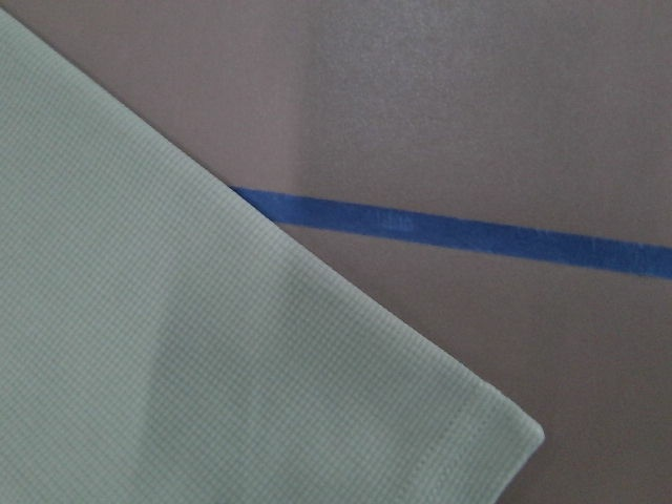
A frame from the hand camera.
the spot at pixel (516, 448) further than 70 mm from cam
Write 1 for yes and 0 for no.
1
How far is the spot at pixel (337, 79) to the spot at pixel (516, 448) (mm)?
133 mm
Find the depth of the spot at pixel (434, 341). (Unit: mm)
156 mm
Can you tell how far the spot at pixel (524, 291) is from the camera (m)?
0.156 m
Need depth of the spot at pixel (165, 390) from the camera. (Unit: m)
0.159 m
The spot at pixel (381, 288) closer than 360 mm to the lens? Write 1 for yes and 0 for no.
1
